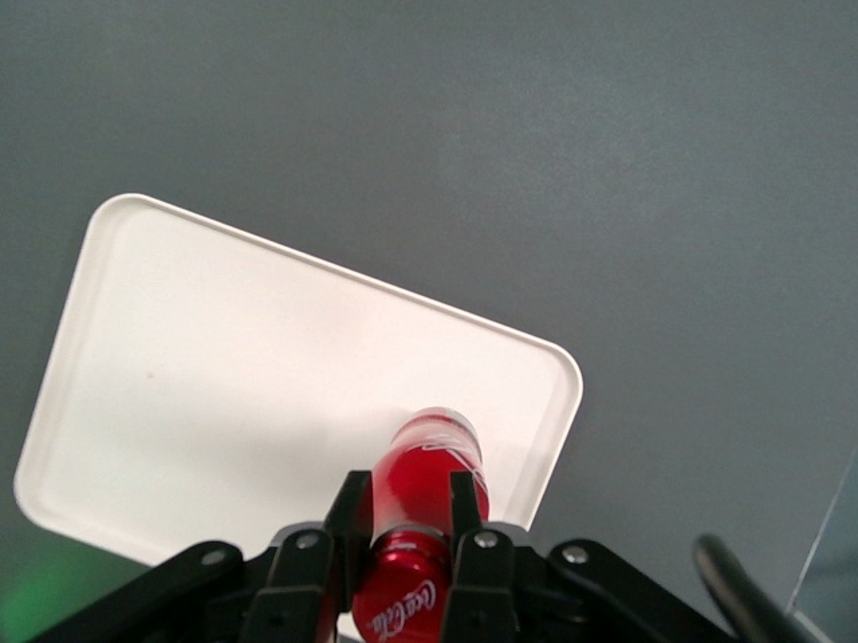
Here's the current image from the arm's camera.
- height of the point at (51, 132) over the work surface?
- Its height is 0 mm.
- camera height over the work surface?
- The camera is at 375 mm.
